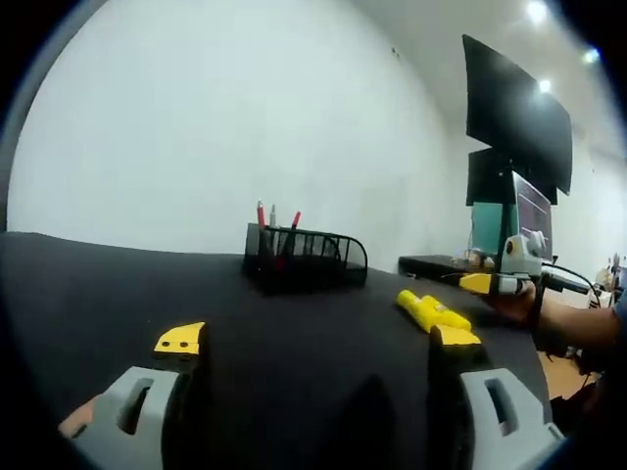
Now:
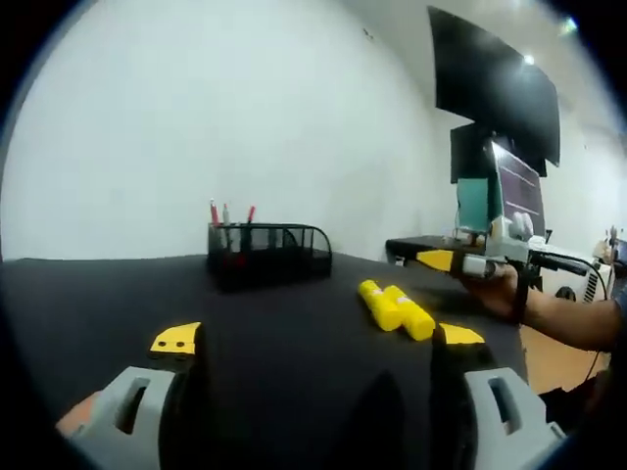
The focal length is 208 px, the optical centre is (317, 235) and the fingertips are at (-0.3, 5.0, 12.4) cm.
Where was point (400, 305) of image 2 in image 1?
[440, 311]
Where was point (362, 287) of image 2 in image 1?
[402, 296]
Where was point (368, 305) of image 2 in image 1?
[411, 312]
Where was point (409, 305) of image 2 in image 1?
[447, 312]
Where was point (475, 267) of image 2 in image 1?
[509, 286]
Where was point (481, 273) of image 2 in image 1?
[513, 291]
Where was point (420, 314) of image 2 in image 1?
[460, 319]
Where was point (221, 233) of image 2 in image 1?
[267, 235]
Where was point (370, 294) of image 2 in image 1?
[411, 303]
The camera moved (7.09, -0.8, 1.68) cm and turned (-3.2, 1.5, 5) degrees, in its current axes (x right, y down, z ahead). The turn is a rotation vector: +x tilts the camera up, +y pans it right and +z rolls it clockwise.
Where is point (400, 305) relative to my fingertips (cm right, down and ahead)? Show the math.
In image 1: (440, 311)
Lens distortion: too large to triangulate
Estimated depth ≈ 23.3 cm
Right of the camera ≈ 10.2 cm
Down from the camera ≈ 8.6 cm
Offset = (right, down, depth) − fingertips = (10.2, 8.6, 23.3) − (-0.3, 5.0, 12.4) = (10.5, 3.6, 10.9) cm
Between the fingers? no
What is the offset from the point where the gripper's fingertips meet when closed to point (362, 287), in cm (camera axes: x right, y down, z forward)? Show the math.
In image 1: (402, 296)
Lens distortion: too large to triangulate
Estimated depth ≈ 30.6 cm
Right of the camera ≈ 6.9 cm
Down from the camera ≈ 7.9 cm
Offset = (right, down, depth) − fingertips = (6.9, 7.9, 30.6) − (-0.3, 5.0, 12.4) = (7.2, 2.9, 18.2) cm
Between the fingers? no
